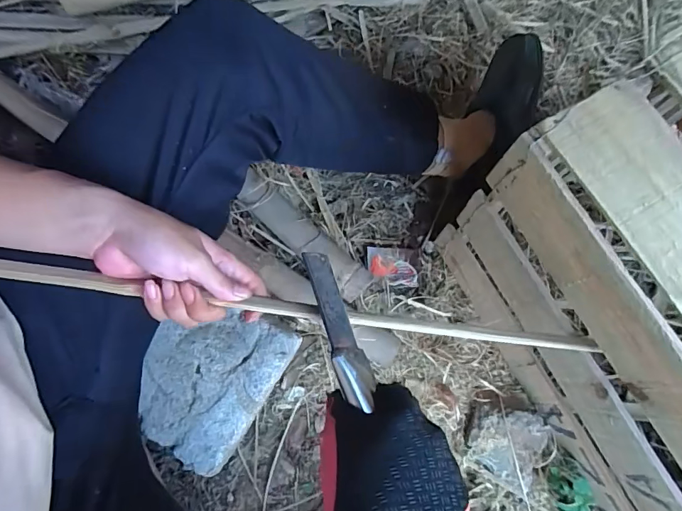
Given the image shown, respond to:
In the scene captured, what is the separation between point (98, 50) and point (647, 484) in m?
0.95

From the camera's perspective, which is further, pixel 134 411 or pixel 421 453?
pixel 134 411

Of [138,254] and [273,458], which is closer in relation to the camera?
[138,254]

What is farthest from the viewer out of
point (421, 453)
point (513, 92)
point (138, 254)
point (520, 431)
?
point (513, 92)

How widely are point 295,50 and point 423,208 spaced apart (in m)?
0.37

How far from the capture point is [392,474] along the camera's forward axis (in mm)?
272

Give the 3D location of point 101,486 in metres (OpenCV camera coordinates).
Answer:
(-0.209, 0.202, 0.369)

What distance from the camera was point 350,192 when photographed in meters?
0.74

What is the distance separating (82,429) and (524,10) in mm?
927

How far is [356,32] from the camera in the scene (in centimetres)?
80.0

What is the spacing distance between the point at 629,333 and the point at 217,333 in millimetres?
432

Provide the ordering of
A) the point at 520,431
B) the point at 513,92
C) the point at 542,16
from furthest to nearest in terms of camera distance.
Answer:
the point at 542,16, the point at 513,92, the point at 520,431

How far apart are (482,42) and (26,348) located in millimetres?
840

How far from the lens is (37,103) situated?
676 mm

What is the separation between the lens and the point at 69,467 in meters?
0.37

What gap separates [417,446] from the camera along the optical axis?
0.942 feet

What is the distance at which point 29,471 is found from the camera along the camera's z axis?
298mm

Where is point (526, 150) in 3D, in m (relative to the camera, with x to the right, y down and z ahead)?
(0.161, -0.091, 0.368)

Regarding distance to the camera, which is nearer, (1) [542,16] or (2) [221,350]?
(2) [221,350]

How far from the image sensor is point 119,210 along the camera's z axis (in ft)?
1.05

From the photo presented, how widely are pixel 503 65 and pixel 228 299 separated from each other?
61.7 centimetres

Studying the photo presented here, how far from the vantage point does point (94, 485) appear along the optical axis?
0.37m

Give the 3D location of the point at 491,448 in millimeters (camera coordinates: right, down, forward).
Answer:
(210, 269, 588)
